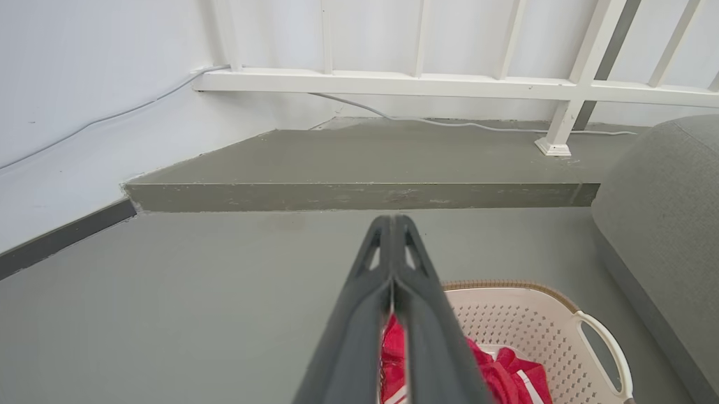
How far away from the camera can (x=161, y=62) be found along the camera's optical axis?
0.662 meters

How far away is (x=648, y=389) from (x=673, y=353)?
68 millimetres

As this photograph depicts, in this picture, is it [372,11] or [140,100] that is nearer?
[140,100]

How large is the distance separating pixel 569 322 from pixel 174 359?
578mm

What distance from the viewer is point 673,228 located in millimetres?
450

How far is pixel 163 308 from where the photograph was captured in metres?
0.591

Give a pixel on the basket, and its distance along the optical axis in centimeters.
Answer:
(562,331), 45.1 centimeters

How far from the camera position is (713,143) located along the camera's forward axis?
0.434m

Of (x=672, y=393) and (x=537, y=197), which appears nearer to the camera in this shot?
(x=672, y=393)

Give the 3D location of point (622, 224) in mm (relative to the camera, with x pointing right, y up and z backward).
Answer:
(450, -38, -547)

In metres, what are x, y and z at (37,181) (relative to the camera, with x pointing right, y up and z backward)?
(-0.568, 0.037, -0.607)

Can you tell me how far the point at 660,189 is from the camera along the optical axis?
477mm

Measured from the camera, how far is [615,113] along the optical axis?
103.4 cm

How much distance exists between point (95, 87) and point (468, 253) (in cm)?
75.9

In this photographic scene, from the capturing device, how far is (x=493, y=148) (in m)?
0.892

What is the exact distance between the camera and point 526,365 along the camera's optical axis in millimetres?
497

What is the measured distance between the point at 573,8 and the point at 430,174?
643mm

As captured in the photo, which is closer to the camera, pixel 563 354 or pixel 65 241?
pixel 563 354
